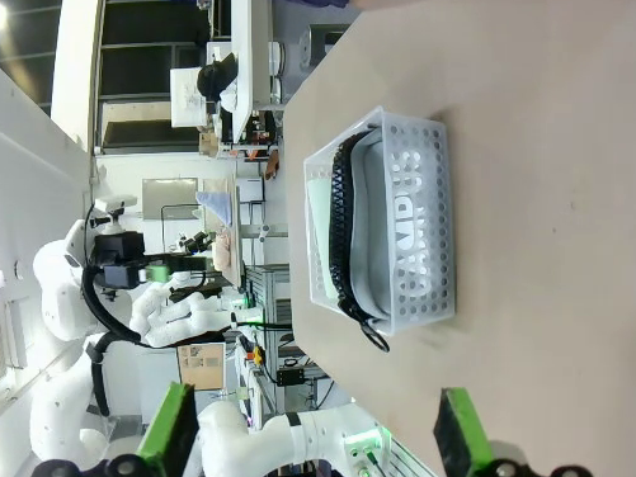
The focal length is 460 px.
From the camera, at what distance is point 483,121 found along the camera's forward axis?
41.3 cm

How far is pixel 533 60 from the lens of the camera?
0.32m

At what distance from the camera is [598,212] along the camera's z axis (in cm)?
28.3

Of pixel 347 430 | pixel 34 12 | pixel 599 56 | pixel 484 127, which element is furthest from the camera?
pixel 34 12

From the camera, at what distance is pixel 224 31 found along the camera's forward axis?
181.27 inches

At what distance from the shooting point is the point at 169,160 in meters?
5.37

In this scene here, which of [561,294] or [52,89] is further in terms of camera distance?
[52,89]

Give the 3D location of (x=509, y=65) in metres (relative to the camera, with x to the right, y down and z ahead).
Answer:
(0.165, -0.147, 0.354)

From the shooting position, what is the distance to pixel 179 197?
5.30 metres

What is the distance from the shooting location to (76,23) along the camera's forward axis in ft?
14.24

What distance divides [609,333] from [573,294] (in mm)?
47

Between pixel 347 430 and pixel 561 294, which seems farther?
pixel 347 430

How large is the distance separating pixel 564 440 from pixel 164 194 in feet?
17.66

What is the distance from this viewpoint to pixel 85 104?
180.45 inches

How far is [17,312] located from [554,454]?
3.96 meters

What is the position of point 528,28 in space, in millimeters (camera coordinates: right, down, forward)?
(171, -168, 319)

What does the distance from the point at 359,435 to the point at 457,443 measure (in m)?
0.95
